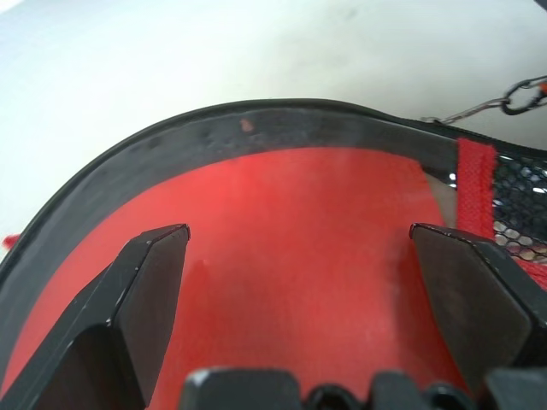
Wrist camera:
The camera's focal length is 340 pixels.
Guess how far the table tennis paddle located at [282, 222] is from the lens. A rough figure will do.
From the viewpoint of this photo, the table tennis paddle located at [282, 222] is 12 cm away.

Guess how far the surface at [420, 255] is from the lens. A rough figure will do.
From the viewpoint of this photo, the surface at [420, 255] is 10 cm away.

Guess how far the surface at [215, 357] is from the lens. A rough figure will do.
From the viewpoint of this photo, the surface at [215, 357] is 10 cm away.

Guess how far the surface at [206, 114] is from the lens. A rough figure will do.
From the viewpoint of this photo, the surface at [206, 114] is 14 cm away.

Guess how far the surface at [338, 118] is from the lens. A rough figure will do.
From the viewpoint of this photo, the surface at [338, 118] is 13 cm away.

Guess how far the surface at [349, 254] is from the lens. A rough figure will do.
From the viewpoint of this photo, the surface at [349, 254] is 11 cm away.

